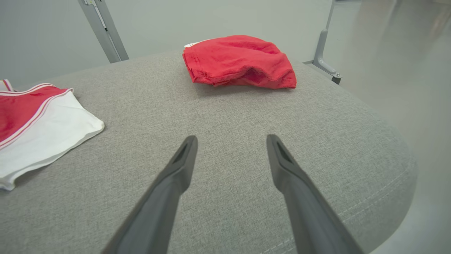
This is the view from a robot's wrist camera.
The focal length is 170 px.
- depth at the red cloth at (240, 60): 24.3 centimeters
